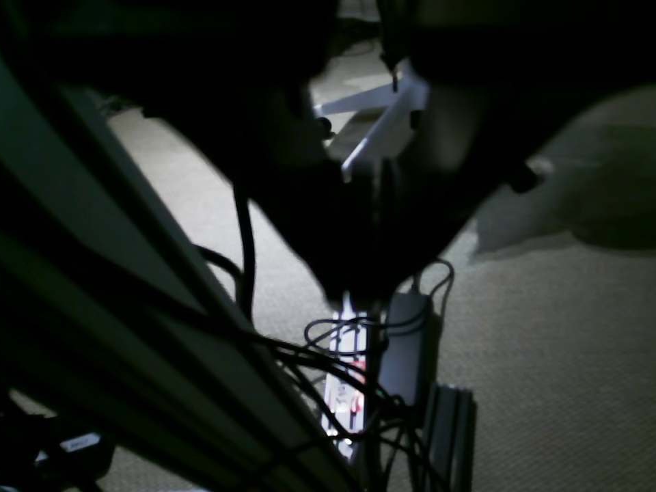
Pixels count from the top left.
Q1. which is deeper the surface at [651, 221] or the surface at [607, 441]
A1. the surface at [651, 221]

Q2. Is the surface at [555, 160] in excess of 70 cm from the lens?
A2. yes

Q3. What's nearer the camera in this picture, the surface at [618, 462] or the surface at [620, 350]?
A3. the surface at [618, 462]

Q4. What's the spatial distance between the surface at [611, 321] and the surface at [583, 134] in centimeters?
A4. 65.7 cm

Q5. Find the depth of the surface at [583, 134]. Give it in centimeters.
A5. 98.3 cm

Q6. I want to know how far the surface at [611, 321] is from the camera. Give it in centimeters.
A6. 58.7 cm

